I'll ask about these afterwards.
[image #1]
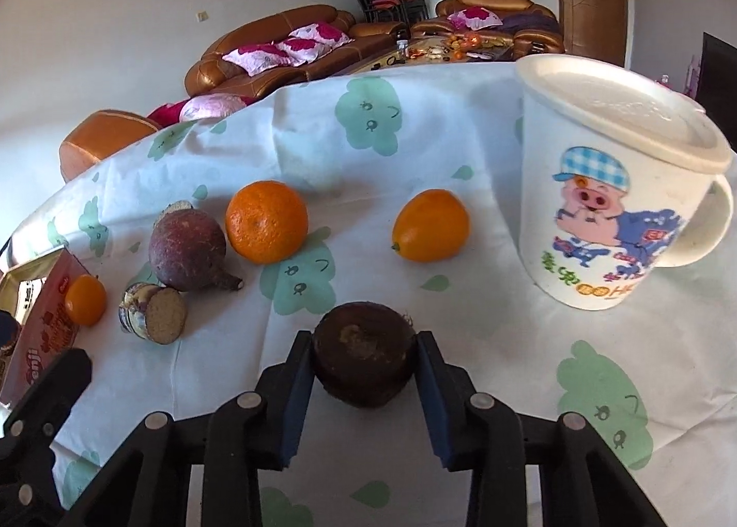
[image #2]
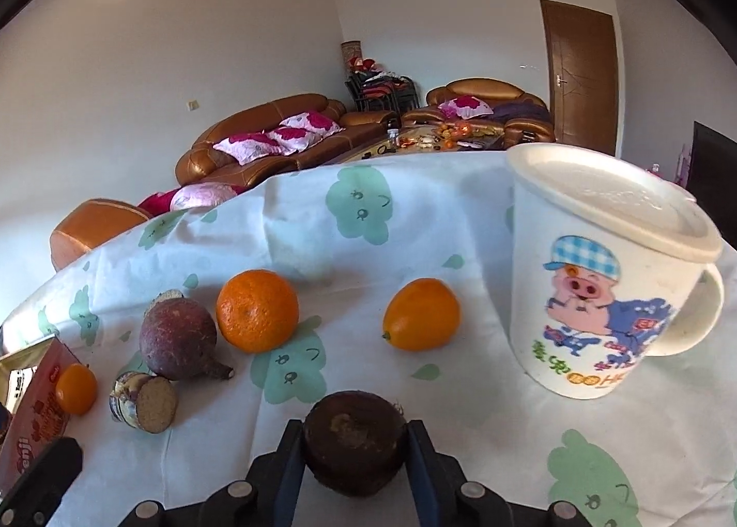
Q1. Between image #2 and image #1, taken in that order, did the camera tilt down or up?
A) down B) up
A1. A) down

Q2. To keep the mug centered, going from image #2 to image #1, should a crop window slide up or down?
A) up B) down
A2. A) up

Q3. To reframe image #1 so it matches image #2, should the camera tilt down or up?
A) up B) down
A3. A) up

